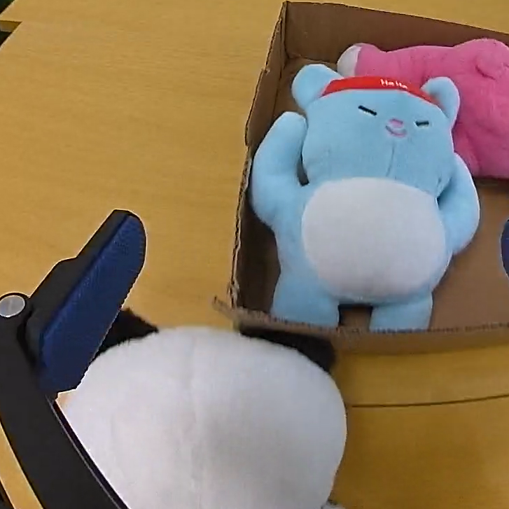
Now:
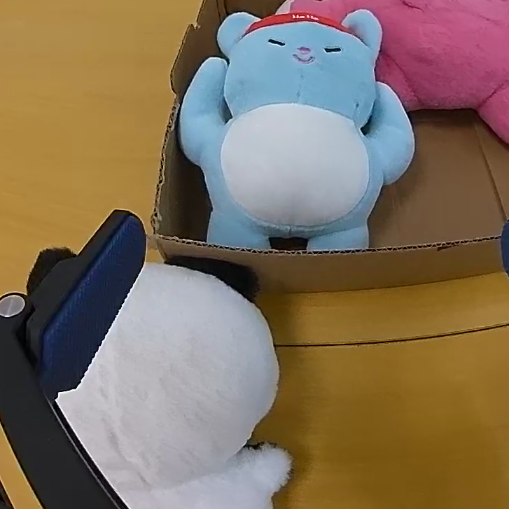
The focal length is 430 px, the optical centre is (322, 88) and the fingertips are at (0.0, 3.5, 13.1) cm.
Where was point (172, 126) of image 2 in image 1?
[245, 183]
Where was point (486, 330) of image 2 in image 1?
out of view
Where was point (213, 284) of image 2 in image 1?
[291, 357]
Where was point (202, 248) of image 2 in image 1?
[285, 324]
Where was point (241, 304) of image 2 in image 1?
[318, 377]
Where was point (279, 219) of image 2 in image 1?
[355, 290]
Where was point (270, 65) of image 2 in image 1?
[361, 135]
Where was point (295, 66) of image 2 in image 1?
[387, 139]
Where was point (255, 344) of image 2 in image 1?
[329, 417]
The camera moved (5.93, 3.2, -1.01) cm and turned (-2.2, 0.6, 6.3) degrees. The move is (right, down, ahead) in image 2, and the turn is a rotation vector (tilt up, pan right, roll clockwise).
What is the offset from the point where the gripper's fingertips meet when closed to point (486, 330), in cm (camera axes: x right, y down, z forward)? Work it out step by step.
In image 1: out of view, so can't triangulate
Depth by eye ≈ 26.5 cm
Right of the camera ≈ 12.1 cm
Down from the camera ≈ 17.9 cm
From the fingertips = (right, down, depth) - fingertips = (12.1, 17.9, 26.5) - (0.0, 3.5, 13.1) = (12.1, 14.4, 13.4) cm
Would the fingertips close on that exact spot? no
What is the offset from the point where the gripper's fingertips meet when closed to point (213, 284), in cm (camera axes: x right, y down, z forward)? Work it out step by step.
In image 1: (291, 357)
Lens distortion: too large to triangulate
Depth by eye ≈ 20.7 cm
Right of the camera ≈ -5.8 cm
Down from the camera ≈ 10.5 cm
From the fingertips = (right, down, depth) - fingertips = (-5.8, 10.5, 20.7) - (0.0, 3.5, 13.1) = (-5.8, 7.0, 7.6) cm
Would the fingertips close on that exact spot? no
